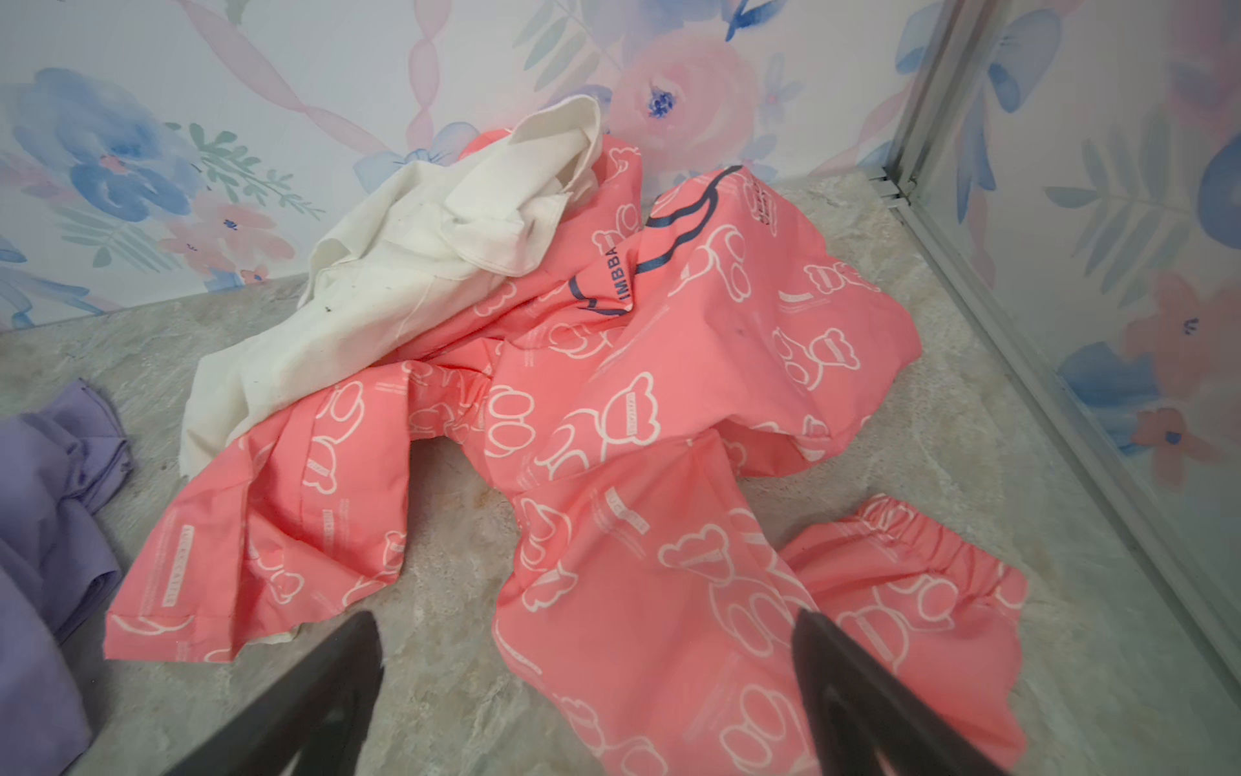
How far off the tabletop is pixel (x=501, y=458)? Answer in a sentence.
It's 91 millimeters up.
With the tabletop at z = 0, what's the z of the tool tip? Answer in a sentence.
I'd estimate 189 millimeters.
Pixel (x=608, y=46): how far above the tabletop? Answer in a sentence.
Its height is 134 millimeters.
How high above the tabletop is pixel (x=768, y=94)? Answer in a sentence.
It's 69 millimeters up.
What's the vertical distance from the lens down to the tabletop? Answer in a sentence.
It's 294 millimeters up.
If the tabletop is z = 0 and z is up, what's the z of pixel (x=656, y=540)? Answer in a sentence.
Its height is 88 millimeters.
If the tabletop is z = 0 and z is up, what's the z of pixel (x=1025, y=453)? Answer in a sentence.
Its height is 0 millimeters.
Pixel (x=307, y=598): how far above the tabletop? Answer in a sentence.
Its height is 39 millimeters.
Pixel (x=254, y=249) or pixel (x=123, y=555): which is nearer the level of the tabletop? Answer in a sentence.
Pixel (x=123, y=555) is lower.
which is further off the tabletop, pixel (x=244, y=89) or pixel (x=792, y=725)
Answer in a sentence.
It's pixel (x=244, y=89).
